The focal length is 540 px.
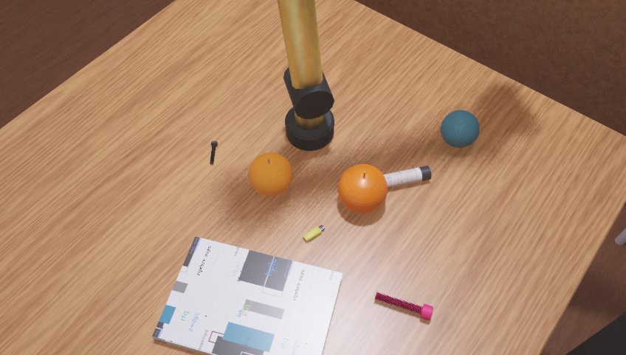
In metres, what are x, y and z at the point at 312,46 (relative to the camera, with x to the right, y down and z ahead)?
(0.000, -0.162, 0.678)

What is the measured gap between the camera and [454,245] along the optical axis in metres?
0.748

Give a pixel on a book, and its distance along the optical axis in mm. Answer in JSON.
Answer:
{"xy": [247, 303], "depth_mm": 693}

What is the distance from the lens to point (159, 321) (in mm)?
683

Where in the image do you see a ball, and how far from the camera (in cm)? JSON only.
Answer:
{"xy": [460, 129], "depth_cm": 79.2}

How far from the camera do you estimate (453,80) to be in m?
0.910

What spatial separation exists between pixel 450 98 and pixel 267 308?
17.82 inches

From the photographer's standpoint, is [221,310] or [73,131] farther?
[73,131]

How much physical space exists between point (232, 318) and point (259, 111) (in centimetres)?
34.6

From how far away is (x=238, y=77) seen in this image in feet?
3.024

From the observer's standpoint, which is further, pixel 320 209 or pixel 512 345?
pixel 320 209

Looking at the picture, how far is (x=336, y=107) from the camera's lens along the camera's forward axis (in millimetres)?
882

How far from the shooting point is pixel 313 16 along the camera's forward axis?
0.643 meters

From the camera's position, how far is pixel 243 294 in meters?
0.700

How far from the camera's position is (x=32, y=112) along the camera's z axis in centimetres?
88.9

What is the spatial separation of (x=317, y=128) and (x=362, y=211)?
152 millimetres

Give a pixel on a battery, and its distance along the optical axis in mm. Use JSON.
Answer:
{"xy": [408, 177], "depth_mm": 785}

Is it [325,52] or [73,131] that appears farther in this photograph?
[325,52]

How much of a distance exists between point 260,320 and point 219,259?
10.1cm

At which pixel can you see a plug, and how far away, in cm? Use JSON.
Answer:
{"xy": [313, 233], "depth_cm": 75.3}

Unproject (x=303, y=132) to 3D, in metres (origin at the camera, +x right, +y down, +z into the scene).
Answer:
(-0.015, -0.068, 0.813)
